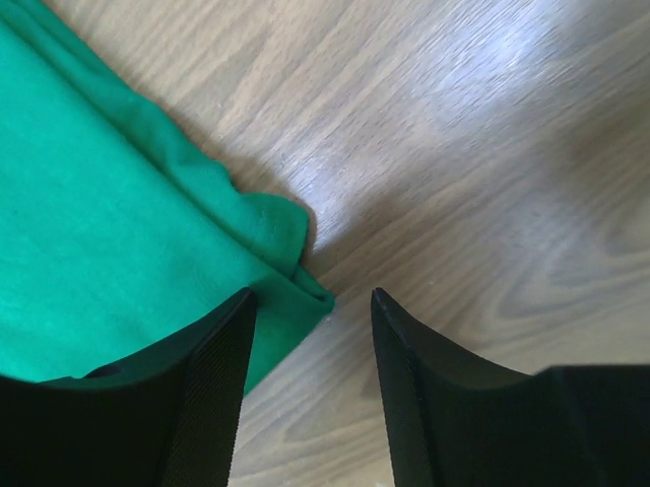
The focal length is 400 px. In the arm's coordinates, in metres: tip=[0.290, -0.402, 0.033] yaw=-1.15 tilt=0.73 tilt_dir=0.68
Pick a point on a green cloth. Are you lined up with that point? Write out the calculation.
Green cloth: pixel (129, 233)
Where the gripper would land if it went straight down: (313, 295)
Gap right in the picture ~ -0.067 m
Gap up in the picture ~ 0.024 m
Picture right, in the arm's axes = (cos(yaw), sin(yaw)) = (cos(-1.15), sin(-1.15)) = (0.408, -0.913)
Picture up, in the arm's axes = (-sin(yaw), cos(yaw)) = (0.913, 0.408)
Move = gap right * picture right + gap up * picture up = -0.067 * (0.408, -0.913) + 0.024 * (0.913, 0.408) = (-0.005, 0.071) m
Goal = tip + move = (0.290, -0.402) + (-0.005, 0.071) = (0.285, -0.331) m
Distance to move = sqrt((-0.005)**2 + 0.071**2) = 0.071 m
Lined up (within 0.02 m)? 0.071 >= 0.02, so no
